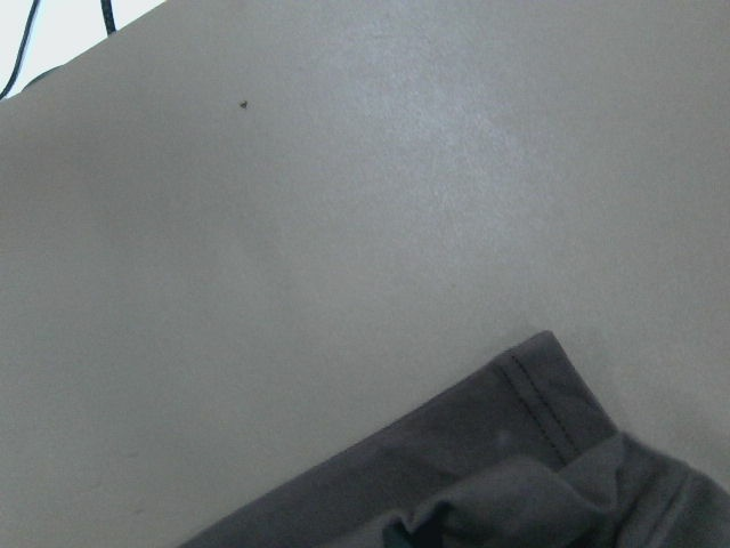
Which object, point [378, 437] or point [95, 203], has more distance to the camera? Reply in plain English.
Probably point [95, 203].
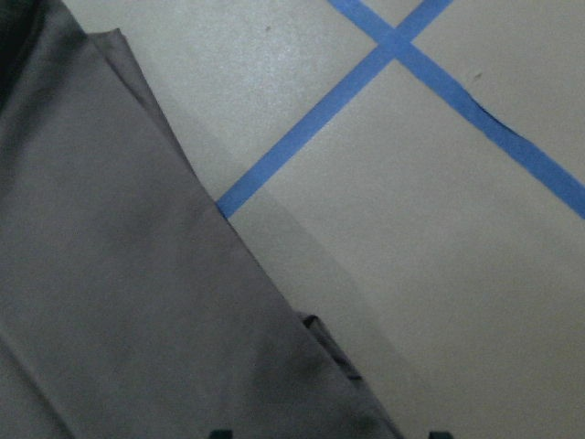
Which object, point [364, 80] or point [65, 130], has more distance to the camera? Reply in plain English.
Probably point [65, 130].
